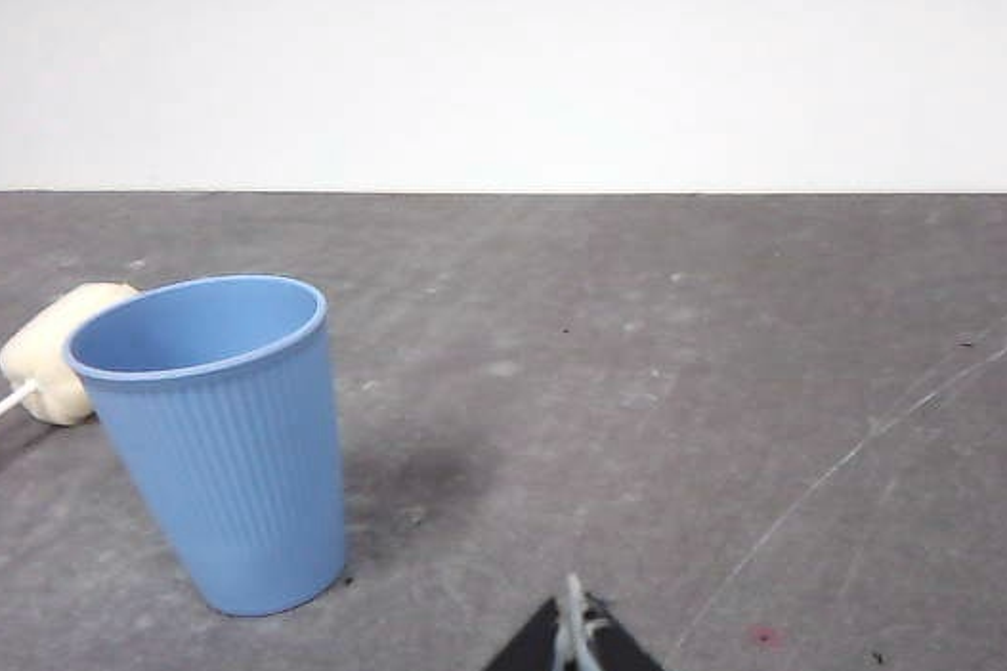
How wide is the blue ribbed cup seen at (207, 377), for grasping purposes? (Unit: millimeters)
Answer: 70 millimeters
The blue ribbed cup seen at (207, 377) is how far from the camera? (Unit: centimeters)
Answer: 25.4 centimeters
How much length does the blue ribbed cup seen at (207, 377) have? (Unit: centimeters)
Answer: 12.1 centimeters
